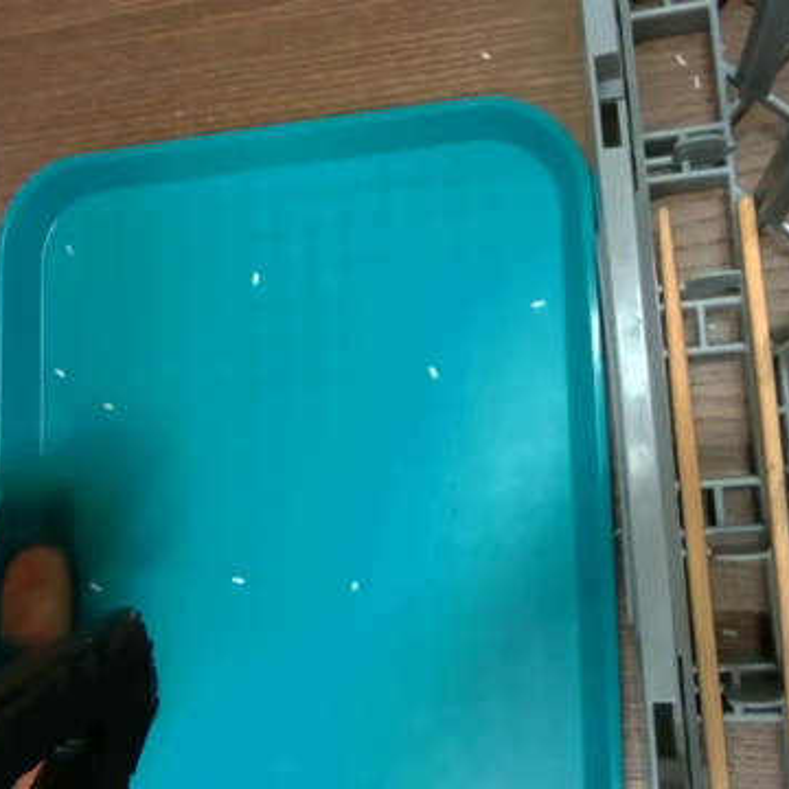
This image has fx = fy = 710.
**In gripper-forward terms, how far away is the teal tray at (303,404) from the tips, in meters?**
0.225

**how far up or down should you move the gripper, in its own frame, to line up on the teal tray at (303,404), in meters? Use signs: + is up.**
-0.071

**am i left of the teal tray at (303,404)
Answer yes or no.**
No.

